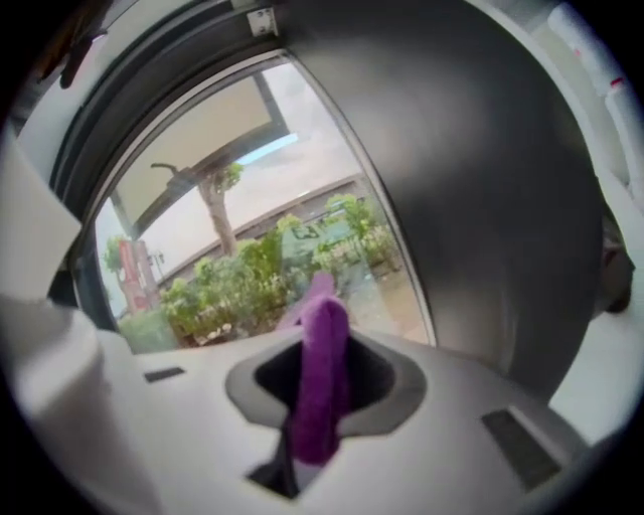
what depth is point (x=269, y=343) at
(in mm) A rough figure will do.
68 mm
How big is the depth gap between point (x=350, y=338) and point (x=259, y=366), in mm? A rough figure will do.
33 mm
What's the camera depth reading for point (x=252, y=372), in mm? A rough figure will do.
47 mm
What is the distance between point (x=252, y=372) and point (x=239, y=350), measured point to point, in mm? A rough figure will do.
17 mm
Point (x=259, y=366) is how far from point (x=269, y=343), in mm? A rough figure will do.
17 mm
